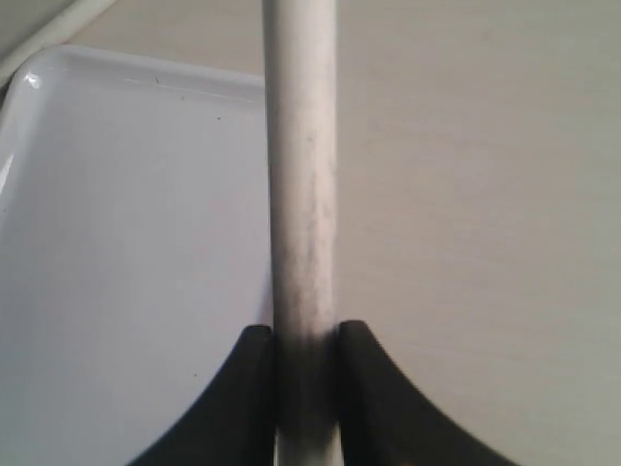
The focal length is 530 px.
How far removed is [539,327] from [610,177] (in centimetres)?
9.1

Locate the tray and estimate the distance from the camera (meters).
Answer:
(114,291), 0.294 meters

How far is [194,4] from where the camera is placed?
1.105 feet

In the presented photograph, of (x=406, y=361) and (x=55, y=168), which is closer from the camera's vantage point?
(x=406, y=361)

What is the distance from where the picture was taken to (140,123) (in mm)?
317

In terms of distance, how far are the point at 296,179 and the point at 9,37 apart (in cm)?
33.5

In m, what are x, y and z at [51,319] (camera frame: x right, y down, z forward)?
(-0.141, 0.047, 0.292)

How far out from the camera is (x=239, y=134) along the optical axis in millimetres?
311

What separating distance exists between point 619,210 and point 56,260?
306 millimetres

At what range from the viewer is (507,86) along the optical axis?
30.8cm

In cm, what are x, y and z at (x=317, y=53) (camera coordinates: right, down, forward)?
(0.1, -3.0, 9.0)

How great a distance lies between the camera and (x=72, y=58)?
333mm

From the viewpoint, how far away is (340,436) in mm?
111

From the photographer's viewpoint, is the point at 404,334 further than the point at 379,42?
No

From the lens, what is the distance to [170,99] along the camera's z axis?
0.320 m

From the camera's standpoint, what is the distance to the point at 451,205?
295 millimetres

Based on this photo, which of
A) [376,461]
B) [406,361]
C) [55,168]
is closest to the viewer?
[376,461]

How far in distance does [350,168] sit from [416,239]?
5.4cm
